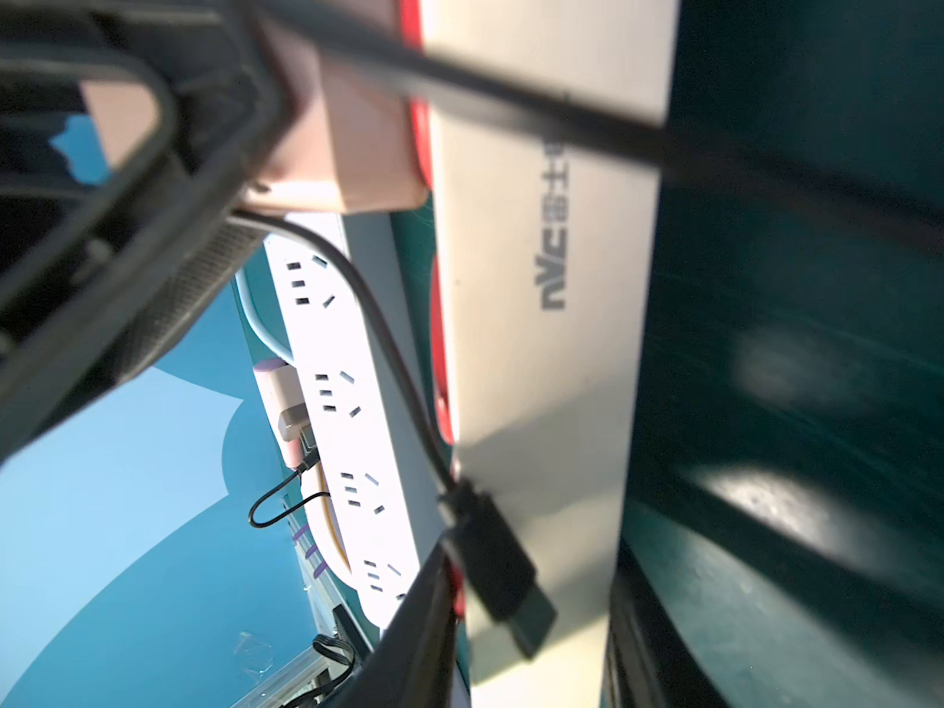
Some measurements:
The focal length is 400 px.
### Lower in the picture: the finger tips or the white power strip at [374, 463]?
the finger tips

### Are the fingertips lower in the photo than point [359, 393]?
yes

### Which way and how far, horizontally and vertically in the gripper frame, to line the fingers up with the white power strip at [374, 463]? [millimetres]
64 millimetres to the left, 25 millimetres down

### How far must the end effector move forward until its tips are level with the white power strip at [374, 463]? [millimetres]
57 millimetres

